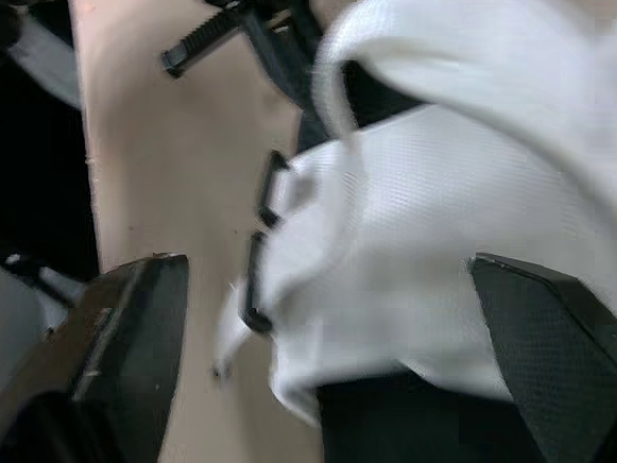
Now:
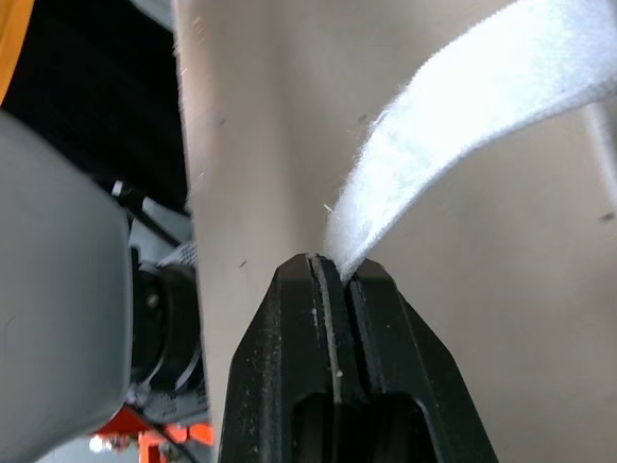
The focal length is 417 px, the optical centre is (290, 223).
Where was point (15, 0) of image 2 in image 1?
out of view
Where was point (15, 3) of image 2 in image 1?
out of view
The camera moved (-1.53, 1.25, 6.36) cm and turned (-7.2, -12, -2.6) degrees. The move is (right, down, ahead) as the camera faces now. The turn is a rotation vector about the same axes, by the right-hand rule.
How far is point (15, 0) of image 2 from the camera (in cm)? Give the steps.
Match in image 1: out of view, so can't triangulate
Depth ≈ 51.7 cm
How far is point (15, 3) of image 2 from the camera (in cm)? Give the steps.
Match in image 1: out of view, so can't triangulate
Depth ≈ 51.6 cm
